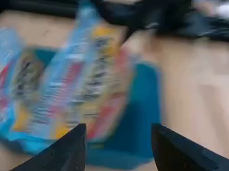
[request] side-to-side offset of the blue packet at (56, 90) from fingertips
1. right 55 millimetres
2. left 55 millimetres
[reply] 2
[request] Find the distance between the blue packet at (56, 90) and the camera.
1. 310 millimetres
2. 186 millimetres
[reply] 2
